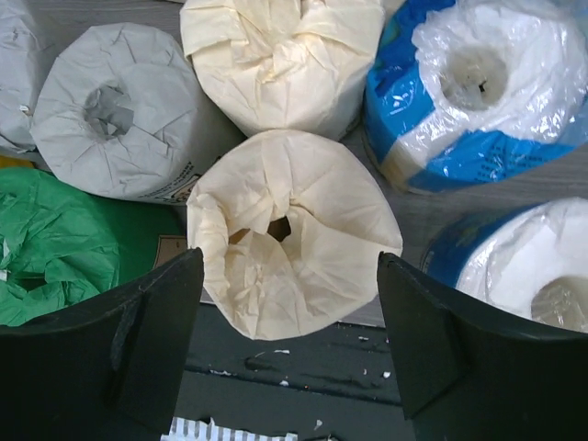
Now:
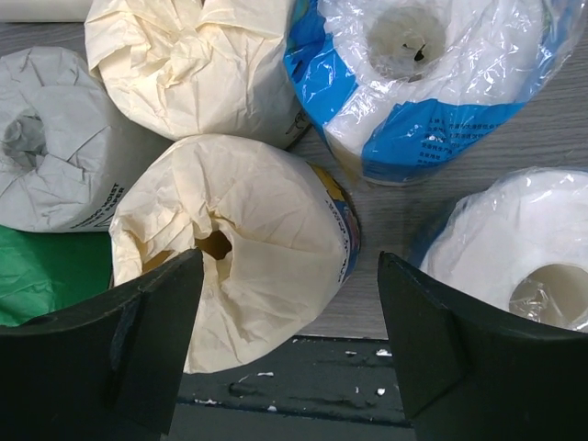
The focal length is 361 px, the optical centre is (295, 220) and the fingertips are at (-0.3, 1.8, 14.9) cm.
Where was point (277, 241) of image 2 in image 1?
[352, 232]
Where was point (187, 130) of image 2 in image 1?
[275, 123]
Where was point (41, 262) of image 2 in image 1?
[110, 226]
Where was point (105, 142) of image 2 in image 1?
[190, 123]
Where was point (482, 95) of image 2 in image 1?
[543, 134]
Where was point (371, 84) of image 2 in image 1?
[447, 110]
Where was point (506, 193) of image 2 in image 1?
[551, 214]
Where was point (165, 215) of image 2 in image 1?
[252, 197]
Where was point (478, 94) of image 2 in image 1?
[539, 133]
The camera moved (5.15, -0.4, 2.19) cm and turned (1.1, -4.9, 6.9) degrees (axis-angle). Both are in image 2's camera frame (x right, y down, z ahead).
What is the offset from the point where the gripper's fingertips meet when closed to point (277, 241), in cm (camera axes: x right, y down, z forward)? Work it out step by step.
Same point in image 1: (352, 232)
Lens distortion: small
Without the rotation = (352, 232) rotated by (-1.1, 4.9, -6.9) degrees = (386, 230)
Shift in x = 386 - 277 = 109 px
Pixels from centre = 386 - 295 = 91 px
Depth = (focal length × move right - pixels from centre × move ahead) / shift = (361 × 5.15 - 91 × 2.19) / 109 = (1859.15 - 199.29) / 109 = 1659.86 / 109 = 15.2 cm
Right of the camera = (x - centre x) × depth / focal length = (277 - 295) × 15.2 / 361 = -0.8 cm
Down from the camera = (y - centre y) × depth / focal length = (241 - 220) × 15.2 / 361 = 0.9 cm
Offset = (right, down, depth) - fingertips = (-0.8, 0.9, 15.2) - (-0.3, 1.8, 14.9) = (-0.5, -0.9, 0.3) cm
If I closed now, would that point be between the fingertips? maybe
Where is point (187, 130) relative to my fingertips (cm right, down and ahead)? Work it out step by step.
Same point in image 1: (275, 123)
Lens distortion: small
Without the rotation = (275, 123) rotated by (-1.1, 4.9, -6.9) degrees = (295, 132)
Shift in x = 295 - 187 = 108 px
Pixels from centre = 295 - 295 = 0 px
Depth = (focal length × move right - pixels from centre × move ahead) / shift = (361 × 5.15 - 0 × 2.19) / 108 = (1859.15 - 0) / 108 = 1859.15 / 108 = 17.2 cm
Right of the camera = (x - centre x) × depth / focal length = (187 - 295) × 17.2 / 361 = -5.1 cm
Down from the camera = (y - centre y) × depth / focal length = (130 - 220) × 17.2 / 361 = -4.3 cm
Offset = (right, down, depth) - fingertips = (-5.1, -4.3, 17.2) - (-0.3, 1.8, 14.9) = (-4.8, -6.1, 2.3) cm
If I closed now, would that point be between the fingertips? no
